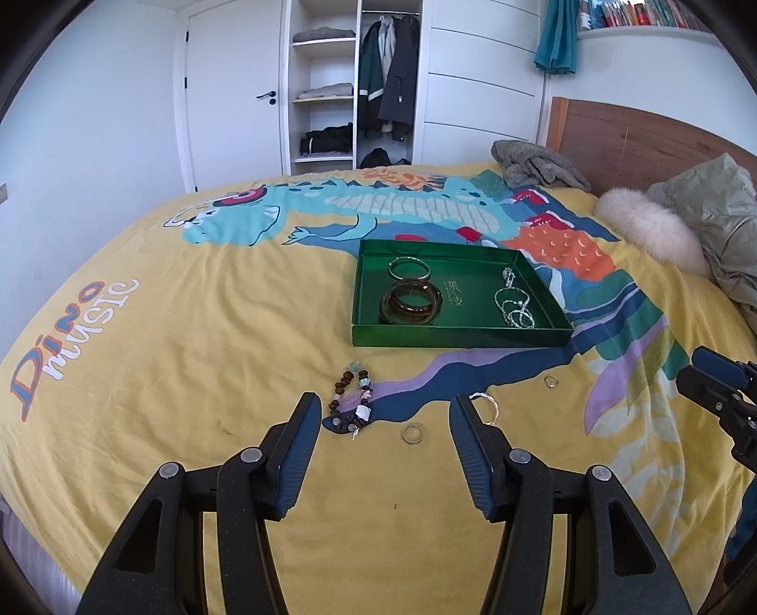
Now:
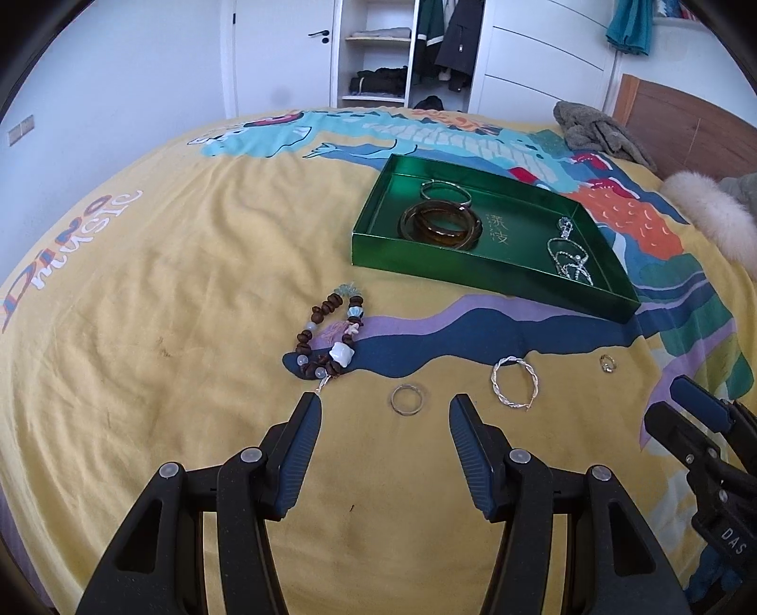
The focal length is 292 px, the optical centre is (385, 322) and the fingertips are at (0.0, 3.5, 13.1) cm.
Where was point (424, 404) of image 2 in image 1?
[424, 435]
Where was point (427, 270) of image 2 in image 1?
[407, 342]
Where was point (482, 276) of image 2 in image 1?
[447, 339]
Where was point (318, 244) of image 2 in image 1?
[323, 331]
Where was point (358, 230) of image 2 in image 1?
[354, 322]
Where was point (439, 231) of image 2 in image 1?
[409, 308]
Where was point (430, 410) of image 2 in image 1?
[429, 438]
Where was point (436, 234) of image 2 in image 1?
[408, 311]
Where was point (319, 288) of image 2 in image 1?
[333, 367]
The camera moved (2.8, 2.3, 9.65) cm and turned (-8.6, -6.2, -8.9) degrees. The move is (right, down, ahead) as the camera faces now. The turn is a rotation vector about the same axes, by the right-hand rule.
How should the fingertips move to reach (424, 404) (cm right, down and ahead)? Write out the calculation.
Same point in image 1: (424, 435)
Lens distortion: small
Corrected for the turn = (424, 435) rotated by (8.6, 6.2, 8.9) degrees = (440, 395)
Shift in x = 440 - 424 = 16 px
Pixels from centre = 440 - 385 = 55 px
Depth = (focal length * move right - pixels from centre * move ahead) / shift = (292 * 2.8 - 55 * 9.65) / 16 = (817.6 - 530.75) / 16 = 286.85 / 16 = 17.9 cm
Right of the camera ≈ 2.5 cm
Down from the camera ≈ 5.2 cm
From the fingertips = (right, down, depth) - fingertips = (2.5, 5.2, 17.9) - (0.0, 3.5, 13.1) = (2.5, 1.7, 4.8) cm
Between the fingers? no
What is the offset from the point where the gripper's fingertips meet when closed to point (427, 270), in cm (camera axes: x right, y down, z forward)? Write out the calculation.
Same point in image 1: (407, 342)
Lens distortion: small
Corrected for the turn = (407, 342) rotated by (8.6, 6.2, 8.9) degrees = (439, 304)
Shift in y = 304 - 270 = 34 px
Pixels from centre = 304 - 322 = -18 px
Depth = (focal length * move down - pixels from centre * move ahead) / shift = (292 * 2.3 - (-18) * 9.65) / 34 = (671.6 - (-173.7)) / 34 = 845.3 / 34 = 24.9 cm
Right of the camera = (x - centre x) * depth / focal length = (427 - 385) * 24.9 / 292 = 3.6 cm
Down from the camera = (y - centre y) * depth / focal length = (270 - 322) * 24.9 / 292 = -4.4 cm
From the fingertips = (right, down, depth) - fingertips = (3.6, -4.4, 24.9) - (0.0, 3.5, 13.1) = (3.6, -7.9, 11.8) cm
Between the fingers? no
